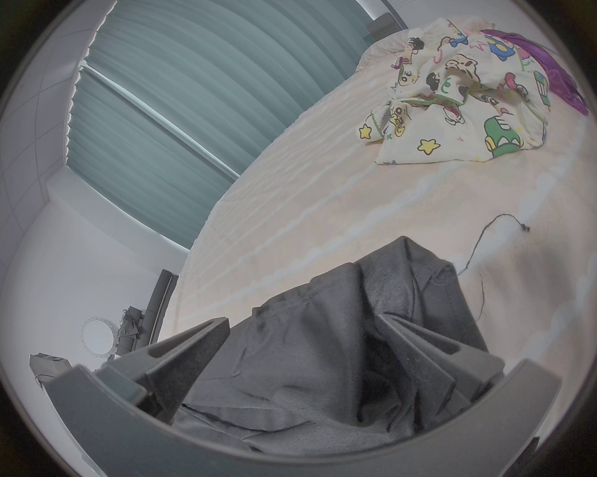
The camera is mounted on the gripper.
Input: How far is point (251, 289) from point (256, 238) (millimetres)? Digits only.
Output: 113
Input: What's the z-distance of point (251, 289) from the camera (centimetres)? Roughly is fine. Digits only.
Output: 24
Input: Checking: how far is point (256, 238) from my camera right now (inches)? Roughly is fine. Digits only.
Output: 13
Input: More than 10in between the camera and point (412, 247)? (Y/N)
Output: N.
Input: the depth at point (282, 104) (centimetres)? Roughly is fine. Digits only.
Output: 104
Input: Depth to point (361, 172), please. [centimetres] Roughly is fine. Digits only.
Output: 20
